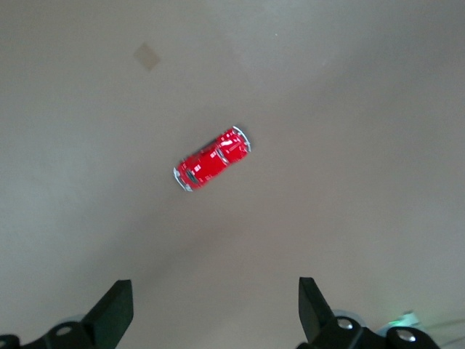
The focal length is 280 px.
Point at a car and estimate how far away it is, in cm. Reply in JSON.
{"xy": [229, 147], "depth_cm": 38.8}
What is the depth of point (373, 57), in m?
0.401
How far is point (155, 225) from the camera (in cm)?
43.2
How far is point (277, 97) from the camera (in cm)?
40.2
